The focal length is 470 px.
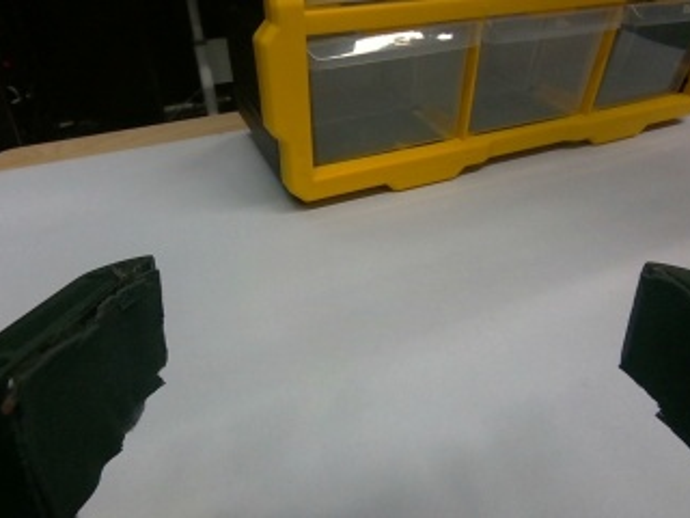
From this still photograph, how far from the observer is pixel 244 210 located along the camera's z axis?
0.320 metres

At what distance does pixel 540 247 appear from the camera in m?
0.286

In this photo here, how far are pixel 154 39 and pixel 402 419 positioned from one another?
5.381 ft

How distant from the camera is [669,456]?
17.9 cm

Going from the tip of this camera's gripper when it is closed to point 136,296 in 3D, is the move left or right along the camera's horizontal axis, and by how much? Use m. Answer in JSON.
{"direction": "left", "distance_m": 0.046}

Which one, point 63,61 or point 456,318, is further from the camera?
point 63,61

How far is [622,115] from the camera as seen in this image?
1.276ft

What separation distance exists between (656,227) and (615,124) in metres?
0.131

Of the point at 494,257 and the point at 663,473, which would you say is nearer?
the point at 663,473

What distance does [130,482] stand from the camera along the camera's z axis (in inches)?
6.94

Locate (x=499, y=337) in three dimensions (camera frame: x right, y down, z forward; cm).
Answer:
(7.6, 3.9, 22.9)

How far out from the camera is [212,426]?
0.194m

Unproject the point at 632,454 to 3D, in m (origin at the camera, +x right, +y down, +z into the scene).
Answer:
(0.113, 0.076, 0.181)

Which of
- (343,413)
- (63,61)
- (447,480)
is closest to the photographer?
(447,480)

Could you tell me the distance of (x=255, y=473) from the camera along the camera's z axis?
17.8cm

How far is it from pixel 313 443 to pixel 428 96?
234mm

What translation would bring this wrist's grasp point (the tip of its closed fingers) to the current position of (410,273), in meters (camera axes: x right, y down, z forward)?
(0.027, 0.000, 0.154)

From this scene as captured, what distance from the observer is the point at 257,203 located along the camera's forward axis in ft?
1.071

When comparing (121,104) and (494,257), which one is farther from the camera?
(121,104)

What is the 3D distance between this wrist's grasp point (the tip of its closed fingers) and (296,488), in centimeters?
10.2

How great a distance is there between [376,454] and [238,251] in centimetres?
15.1

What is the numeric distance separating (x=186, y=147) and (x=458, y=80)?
0.747 ft

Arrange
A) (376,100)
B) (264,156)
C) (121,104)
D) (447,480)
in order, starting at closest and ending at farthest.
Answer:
(447,480) → (376,100) → (264,156) → (121,104)

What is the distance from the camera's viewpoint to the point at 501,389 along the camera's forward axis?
8.08 inches

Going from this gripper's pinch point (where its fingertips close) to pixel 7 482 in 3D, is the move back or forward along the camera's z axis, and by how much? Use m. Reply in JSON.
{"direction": "back", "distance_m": 0.056}

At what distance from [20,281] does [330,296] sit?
17.8 centimetres

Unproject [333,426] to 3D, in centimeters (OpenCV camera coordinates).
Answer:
(-0.5, 6.9, 19.3)
